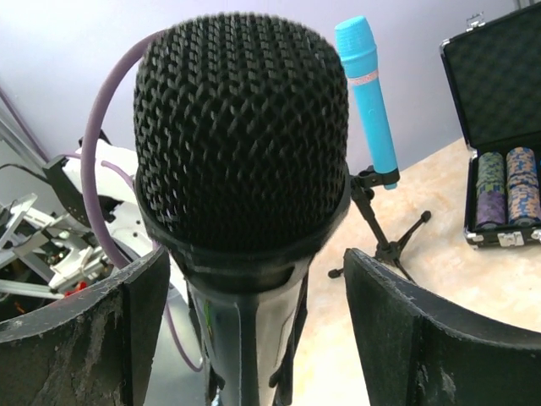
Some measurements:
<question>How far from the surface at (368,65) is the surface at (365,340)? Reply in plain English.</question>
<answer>The distance separating the surface at (365,340) and the surface at (368,65) is roughly 38.2 cm.</answer>
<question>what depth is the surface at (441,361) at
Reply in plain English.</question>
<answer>The camera is separated from the surface at (441,361) by 7.0 cm.</answer>
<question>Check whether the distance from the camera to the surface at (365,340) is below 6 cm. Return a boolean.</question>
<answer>False</answer>
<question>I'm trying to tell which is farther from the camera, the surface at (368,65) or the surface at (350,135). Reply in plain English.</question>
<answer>Given the surface at (368,65) and the surface at (350,135), the farther one from the lens is the surface at (350,135).</answer>
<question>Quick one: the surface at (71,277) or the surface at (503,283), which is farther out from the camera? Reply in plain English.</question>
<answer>Of the surface at (503,283) and the surface at (71,277), the one farther from the camera is the surface at (71,277).</answer>
